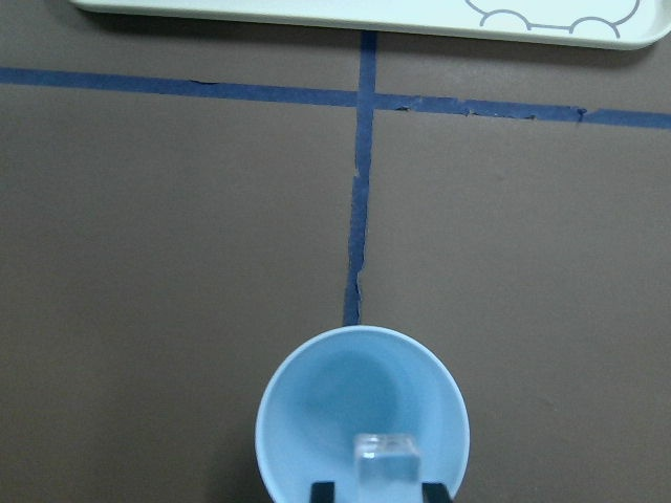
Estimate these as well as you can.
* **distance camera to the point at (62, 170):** 27.3 cm
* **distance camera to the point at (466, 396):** 25.7 cm
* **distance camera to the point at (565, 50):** 29.0 cm
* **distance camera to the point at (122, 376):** 25.6 cm
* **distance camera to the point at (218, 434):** 25.2 cm
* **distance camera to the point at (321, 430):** 24.1 cm
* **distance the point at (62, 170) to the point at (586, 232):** 29.7 cm
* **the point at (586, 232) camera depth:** 27.3 cm
